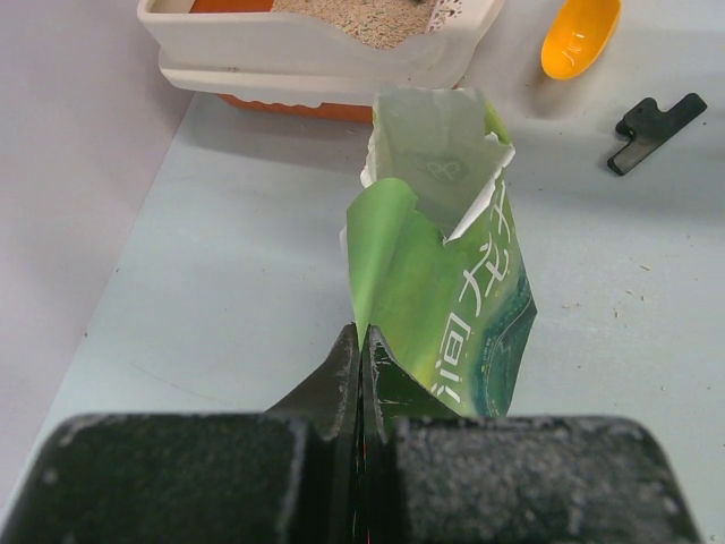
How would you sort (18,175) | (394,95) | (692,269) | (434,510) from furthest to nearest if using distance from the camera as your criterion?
(18,175) > (692,269) > (394,95) > (434,510)

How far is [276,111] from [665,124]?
1.462 feet

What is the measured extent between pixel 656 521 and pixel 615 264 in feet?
1.416

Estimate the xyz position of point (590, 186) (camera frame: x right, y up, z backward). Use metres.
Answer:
(0.222, 0.088, -0.435)

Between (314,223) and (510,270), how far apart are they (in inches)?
12.05

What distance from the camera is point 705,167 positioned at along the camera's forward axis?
0.406m

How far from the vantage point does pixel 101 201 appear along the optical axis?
56.7 centimetres

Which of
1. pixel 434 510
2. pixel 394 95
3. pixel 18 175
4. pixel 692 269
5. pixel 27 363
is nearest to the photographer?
pixel 434 510

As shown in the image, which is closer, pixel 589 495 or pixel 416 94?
pixel 589 495

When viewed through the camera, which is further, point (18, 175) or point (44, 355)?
point (44, 355)

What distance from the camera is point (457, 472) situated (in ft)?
0.105

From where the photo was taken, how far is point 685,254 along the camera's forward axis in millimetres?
390

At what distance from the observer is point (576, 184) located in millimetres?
440

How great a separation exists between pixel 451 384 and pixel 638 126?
348mm

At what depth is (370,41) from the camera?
21.93 inches

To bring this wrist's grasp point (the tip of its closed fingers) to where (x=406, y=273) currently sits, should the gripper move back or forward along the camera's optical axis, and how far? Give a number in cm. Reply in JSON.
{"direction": "forward", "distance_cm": 2.8}

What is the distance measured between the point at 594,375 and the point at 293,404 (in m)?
0.373

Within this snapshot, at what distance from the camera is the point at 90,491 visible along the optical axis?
1.24 inches

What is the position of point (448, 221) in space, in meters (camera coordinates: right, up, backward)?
(0.041, 0.027, -0.222)

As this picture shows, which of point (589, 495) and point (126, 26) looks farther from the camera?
point (126, 26)

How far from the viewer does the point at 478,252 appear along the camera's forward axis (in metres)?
0.228

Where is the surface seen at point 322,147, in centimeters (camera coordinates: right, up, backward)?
(-5.6, 16.1, -55.6)

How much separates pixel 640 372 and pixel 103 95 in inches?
25.81

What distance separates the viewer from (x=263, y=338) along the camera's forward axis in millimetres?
504

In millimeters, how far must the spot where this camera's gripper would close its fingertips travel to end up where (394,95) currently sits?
130

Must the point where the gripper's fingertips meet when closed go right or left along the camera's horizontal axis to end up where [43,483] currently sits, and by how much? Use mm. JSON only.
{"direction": "left", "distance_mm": 22}

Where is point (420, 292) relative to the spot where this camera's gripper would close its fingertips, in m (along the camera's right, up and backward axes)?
(0.025, 0.010, -0.042)
